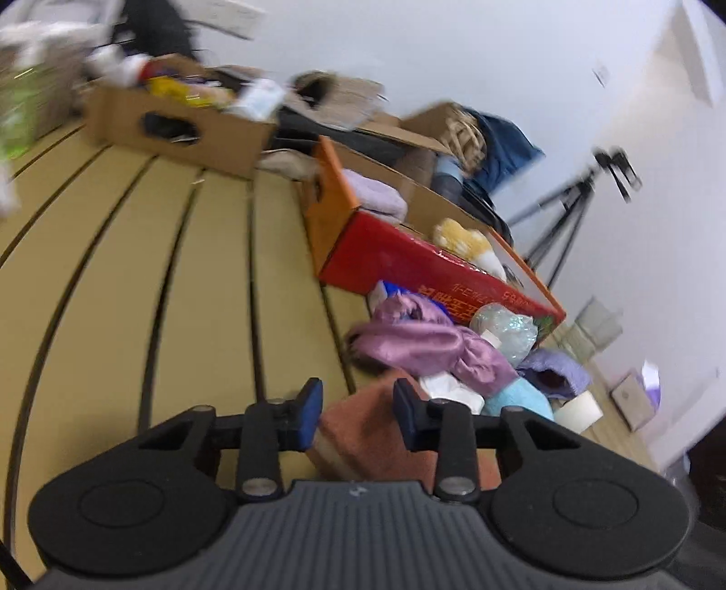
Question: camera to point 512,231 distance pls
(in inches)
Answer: About 54.3 inches.

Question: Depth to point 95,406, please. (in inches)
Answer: Approximately 4.3 inches.

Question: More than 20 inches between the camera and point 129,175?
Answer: no

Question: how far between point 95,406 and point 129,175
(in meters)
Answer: approx 0.231 meters

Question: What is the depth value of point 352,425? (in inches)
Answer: Roughly 5.8 inches from the viewpoint.

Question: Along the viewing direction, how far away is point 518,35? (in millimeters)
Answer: 776 millimeters or so.

